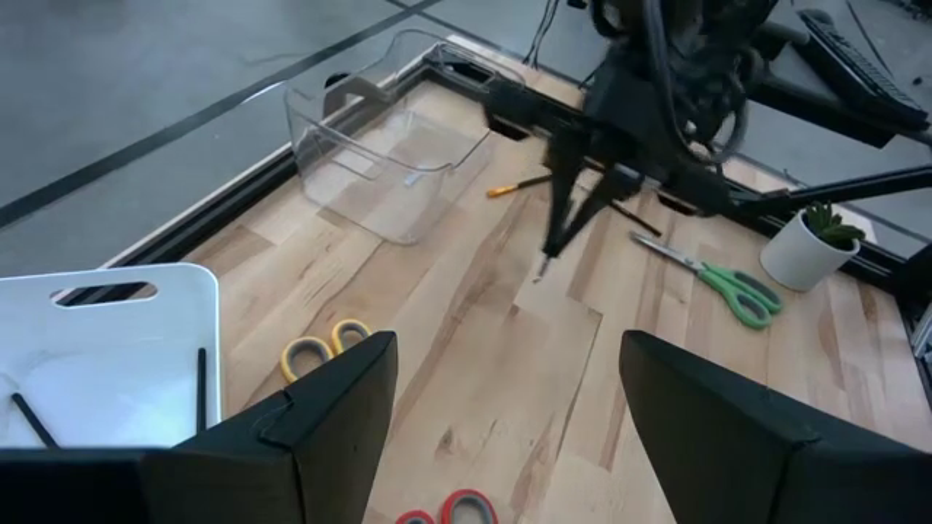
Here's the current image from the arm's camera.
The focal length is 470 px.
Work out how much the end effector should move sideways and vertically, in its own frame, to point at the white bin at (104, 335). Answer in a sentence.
To line the gripper up with the white bin at (104, 335) in its own frame, it should move 271 mm left and 104 mm down.

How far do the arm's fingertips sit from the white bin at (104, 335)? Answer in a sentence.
Distance from the claw tips to the white bin at (104, 335) is estimated at 351 mm.

